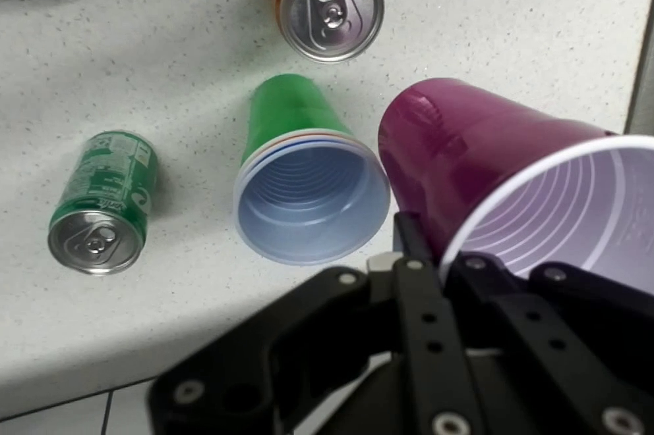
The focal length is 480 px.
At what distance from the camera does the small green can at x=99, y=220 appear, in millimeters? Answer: 299 millimeters
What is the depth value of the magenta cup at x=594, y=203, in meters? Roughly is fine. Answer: 0.19 meters
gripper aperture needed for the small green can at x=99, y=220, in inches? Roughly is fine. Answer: 2 inches
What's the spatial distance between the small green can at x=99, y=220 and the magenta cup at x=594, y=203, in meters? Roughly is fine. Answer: 0.27 meters
